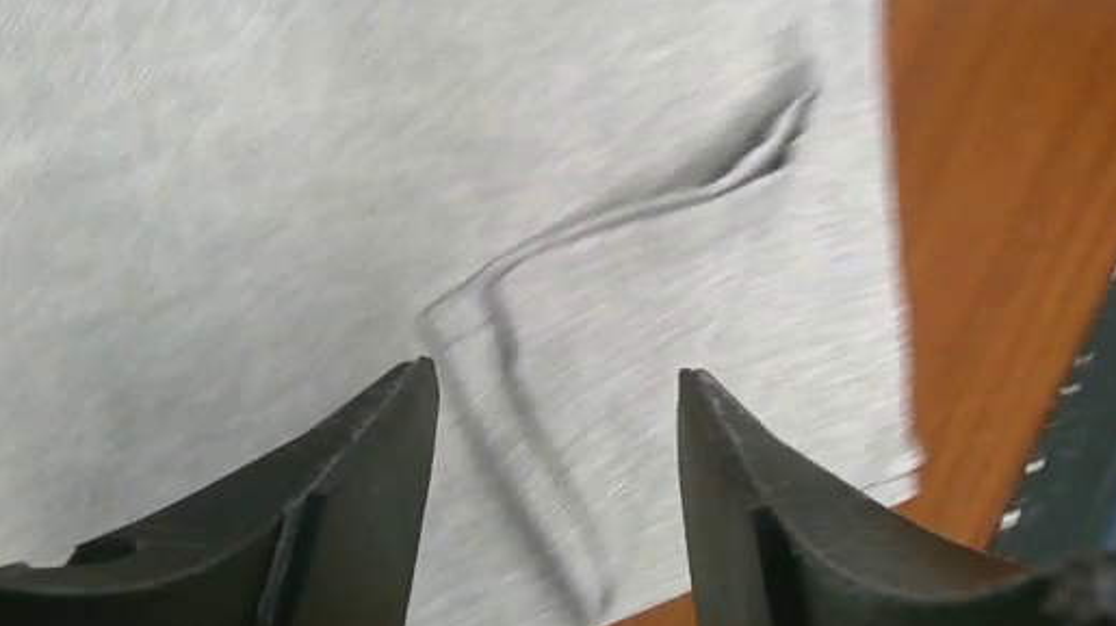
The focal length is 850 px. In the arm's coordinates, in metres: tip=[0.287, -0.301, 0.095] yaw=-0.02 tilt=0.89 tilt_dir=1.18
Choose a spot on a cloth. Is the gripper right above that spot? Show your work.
Cloth: at (334, 48)
Spot straight below the gripper: (441, 330)
Offset right in the picture: about -0.026 m
Offset up in the picture: about 0.069 m
Picture right, in the arm's axes = (cos(yaw), sin(yaw)) = (cos(-0.02), sin(-0.02)) = (1.000, -0.020)
Picture up, in the arm's axes = (-sin(yaw), cos(yaw)) = (0.020, 1.000)
Move = offset right * picture right + offset up * picture up = -0.026 * (1.000, -0.020) + 0.069 * (0.020, 1.000) = (-0.025, 0.070) m
New position = tip + move = (0.287, -0.301) + (-0.025, 0.070) = (0.262, -0.231) m
Distance to move = sqrt((-0.025)^2 + 0.070^2) = 0.074 m
Lined up (within 0.02 m)? 0.074 >= 0.02, so no
